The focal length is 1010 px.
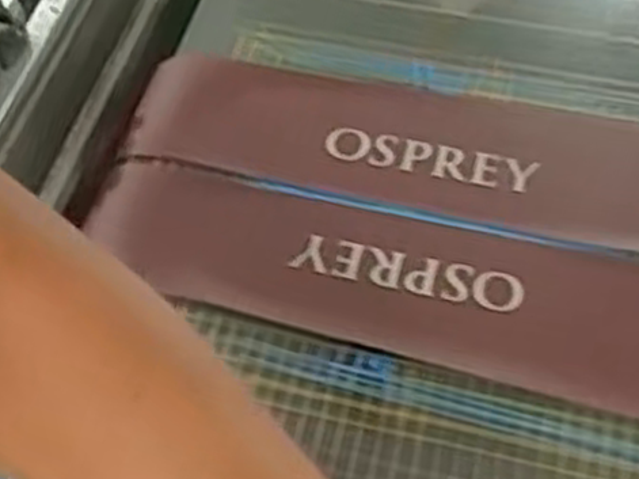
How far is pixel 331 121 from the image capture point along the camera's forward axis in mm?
638

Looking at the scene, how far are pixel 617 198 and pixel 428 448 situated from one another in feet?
0.664

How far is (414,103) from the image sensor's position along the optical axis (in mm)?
652

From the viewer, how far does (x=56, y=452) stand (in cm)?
29.0

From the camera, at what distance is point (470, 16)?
70.4 centimetres

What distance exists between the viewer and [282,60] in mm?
671

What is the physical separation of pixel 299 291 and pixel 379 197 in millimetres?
87

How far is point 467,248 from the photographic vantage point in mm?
581

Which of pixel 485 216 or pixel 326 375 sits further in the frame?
pixel 485 216

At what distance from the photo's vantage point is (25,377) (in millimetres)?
291

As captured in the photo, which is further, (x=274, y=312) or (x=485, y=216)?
(x=485, y=216)

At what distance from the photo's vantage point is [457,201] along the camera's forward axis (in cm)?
60.7

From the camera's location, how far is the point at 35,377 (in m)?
0.291

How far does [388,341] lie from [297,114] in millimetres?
175

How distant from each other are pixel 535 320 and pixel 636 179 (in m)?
0.126

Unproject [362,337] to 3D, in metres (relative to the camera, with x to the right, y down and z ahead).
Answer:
(0.023, 0.053, 0.540)

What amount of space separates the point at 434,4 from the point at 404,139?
12.6 cm

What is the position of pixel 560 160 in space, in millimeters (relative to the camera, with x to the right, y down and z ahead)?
(144, -46, 627)

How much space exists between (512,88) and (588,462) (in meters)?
0.265

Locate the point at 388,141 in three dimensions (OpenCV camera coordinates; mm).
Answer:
(41, -59, 626)
